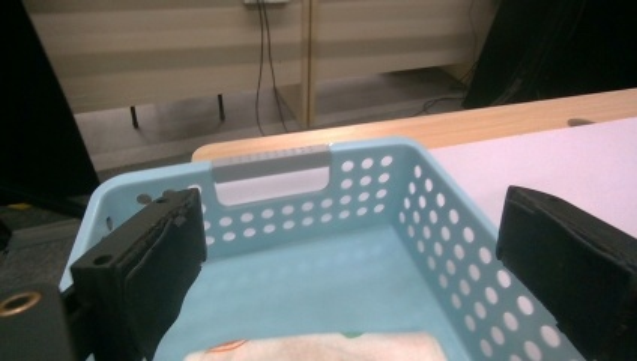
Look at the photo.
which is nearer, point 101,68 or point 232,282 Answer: Point 232,282
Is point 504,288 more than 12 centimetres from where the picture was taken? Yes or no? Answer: Yes
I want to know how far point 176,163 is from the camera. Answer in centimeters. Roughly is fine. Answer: Roughly 136 centimetres
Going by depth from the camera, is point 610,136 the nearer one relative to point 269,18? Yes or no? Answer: Yes
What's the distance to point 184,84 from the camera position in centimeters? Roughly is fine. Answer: Roughly 125 centimetres
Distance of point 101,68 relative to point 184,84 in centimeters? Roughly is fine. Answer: Roughly 27 centimetres
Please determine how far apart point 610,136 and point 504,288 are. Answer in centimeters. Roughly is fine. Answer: Roughly 39 centimetres
